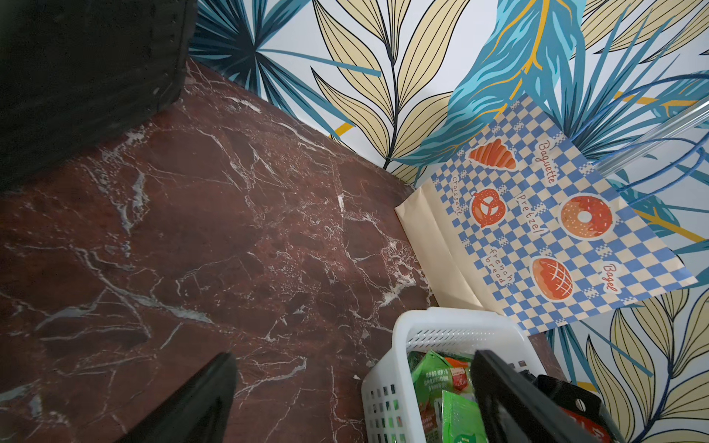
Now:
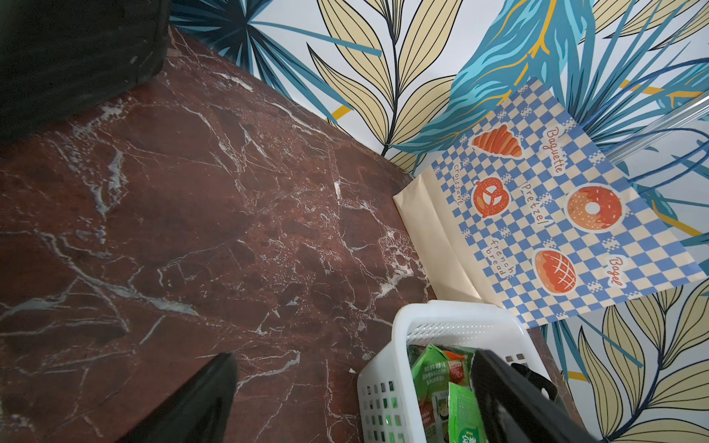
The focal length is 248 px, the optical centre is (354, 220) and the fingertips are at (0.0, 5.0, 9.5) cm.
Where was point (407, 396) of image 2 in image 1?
[407, 397]
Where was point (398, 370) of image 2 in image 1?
[398, 373]
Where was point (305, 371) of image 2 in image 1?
[311, 377]
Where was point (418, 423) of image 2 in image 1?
[418, 425]
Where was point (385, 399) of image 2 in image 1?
[387, 402]
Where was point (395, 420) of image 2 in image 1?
[397, 422]
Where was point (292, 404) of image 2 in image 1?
[299, 408]
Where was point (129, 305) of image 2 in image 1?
[151, 313]
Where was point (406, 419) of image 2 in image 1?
[407, 420]
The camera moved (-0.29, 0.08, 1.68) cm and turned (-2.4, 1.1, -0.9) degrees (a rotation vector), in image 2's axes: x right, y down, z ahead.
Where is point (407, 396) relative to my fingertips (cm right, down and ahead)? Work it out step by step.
In image 1: (407, 397)
Lens distortion: small
Corrected for the turn = (407, 397) rotated by (2.4, -1.1, 0.9) degrees = (398, 382)
Disparity in y = 382 - 396 = -14 px
Pixels from centre = 382 - 220 = 162 px
Depth = (focal length * move down - pixels from centre * move ahead) / disparity = (248 * 0.08 - 162 * 1.68) / (-14) = (19.84 - 272.16) / (-14) = -252.32 / (-14) = 18.0 cm
Right of the camera ~ 3.9 cm
Down from the camera ~ 11.9 cm
From the fingertips = (right, down, depth) - fingertips = (3.9, 11.9, 18.0) - (0.0, 5.0, 9.5) = (3.9, 6.9, 8.5) cm
Between the fingers? no
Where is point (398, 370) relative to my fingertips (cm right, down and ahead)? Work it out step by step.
In image 1: (398, 373)
Lens distortion: small, but non-square pixels can throw off triangulation
Depth ~ 17.8 cm
Right of the camera ~ 3.2 cm
Down from the camera ~ 10.1 cm
From the fingertips = (right, down, depth) - fingertips = (3.2, 10.1, 17.8) - (0.0, 5.0, 9.5) = (3.2, 5.1, 8.3) cm
Between the fingers? no
